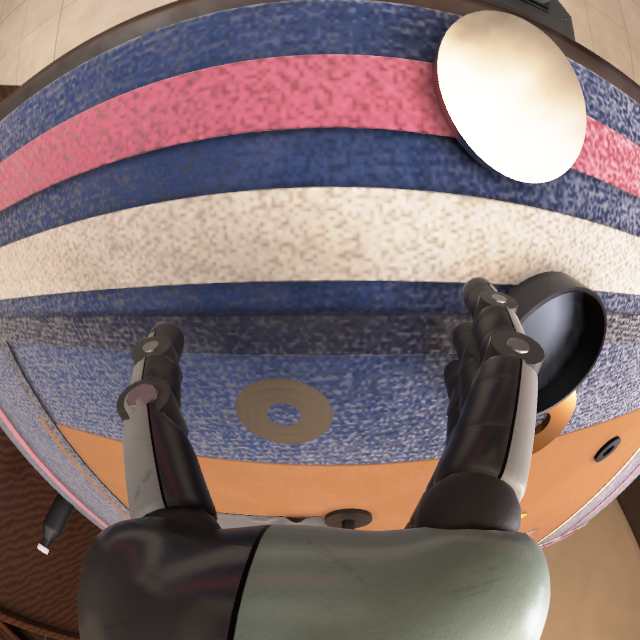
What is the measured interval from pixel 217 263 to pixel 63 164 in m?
0.132

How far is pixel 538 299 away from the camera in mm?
133

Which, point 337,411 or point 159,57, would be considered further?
point 337,411

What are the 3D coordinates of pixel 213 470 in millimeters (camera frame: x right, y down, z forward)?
(-110, 155, 263)

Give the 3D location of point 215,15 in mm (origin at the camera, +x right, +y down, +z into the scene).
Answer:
(-54, -159, 87)

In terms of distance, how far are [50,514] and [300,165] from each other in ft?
3.005

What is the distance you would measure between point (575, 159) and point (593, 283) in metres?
0.096

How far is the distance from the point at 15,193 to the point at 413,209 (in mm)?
282

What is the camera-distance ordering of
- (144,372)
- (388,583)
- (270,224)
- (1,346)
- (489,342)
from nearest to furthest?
(388,583) → (489,342) → (144,372) → (270,224) → (1,346)

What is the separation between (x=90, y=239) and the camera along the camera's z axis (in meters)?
0.144

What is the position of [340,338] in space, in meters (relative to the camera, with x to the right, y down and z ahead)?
(0.012, 0.011, 0.175)

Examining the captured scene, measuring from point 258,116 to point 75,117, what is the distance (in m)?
0.123

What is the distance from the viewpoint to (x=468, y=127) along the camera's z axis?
0.106 meters

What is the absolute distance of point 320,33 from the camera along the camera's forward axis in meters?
0.095

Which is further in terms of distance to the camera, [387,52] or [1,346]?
[1,346]

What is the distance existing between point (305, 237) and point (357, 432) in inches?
6.28

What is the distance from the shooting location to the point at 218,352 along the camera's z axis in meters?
0.182

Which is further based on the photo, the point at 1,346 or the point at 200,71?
the point at 1,346

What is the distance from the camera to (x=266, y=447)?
23.9 centimetres

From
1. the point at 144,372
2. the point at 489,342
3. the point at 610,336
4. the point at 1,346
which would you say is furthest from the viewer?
the point at 1,346

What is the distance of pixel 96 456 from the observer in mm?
283

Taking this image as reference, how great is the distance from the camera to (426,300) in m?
0.166

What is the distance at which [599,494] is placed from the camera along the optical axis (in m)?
0.401
